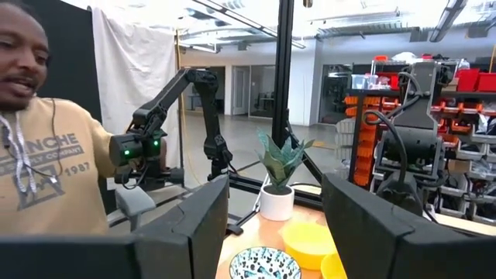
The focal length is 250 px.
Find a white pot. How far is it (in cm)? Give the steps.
Position in the image: (276, 204)
Endpoints: (259, 201), (293, 204)
Size in the image = √((293 - 259)² + (204 - 201)²) = 34 px
Real size ≈ 9.3 cm
Distance from the camera = focal length · real size / size in the image = 250 · 9.3 / 34 = 68.4 cm
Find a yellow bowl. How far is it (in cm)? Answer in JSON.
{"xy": [307, 237], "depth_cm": 57.1}
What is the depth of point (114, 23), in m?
2.139
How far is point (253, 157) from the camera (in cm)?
401.9
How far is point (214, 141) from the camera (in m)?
0.887
